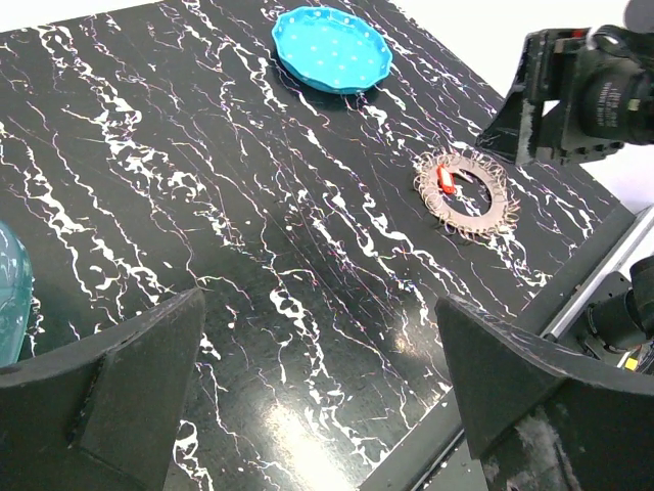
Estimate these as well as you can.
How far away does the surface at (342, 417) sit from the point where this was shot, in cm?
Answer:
~39.1 cm.
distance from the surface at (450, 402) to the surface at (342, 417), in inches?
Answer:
~4.9 in.
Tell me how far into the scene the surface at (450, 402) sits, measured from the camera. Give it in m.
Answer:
~0.429 m.
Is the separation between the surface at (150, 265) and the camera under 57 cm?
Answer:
Yes.
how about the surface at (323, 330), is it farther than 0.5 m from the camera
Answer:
No.
